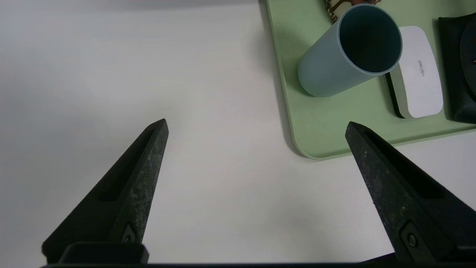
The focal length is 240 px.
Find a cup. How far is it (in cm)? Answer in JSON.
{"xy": [354, 54], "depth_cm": 28.8}
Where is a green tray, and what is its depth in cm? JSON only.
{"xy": [321, 115], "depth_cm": 32.4}
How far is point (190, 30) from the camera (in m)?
0.308
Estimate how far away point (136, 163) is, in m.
0.091
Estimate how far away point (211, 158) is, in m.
0.294
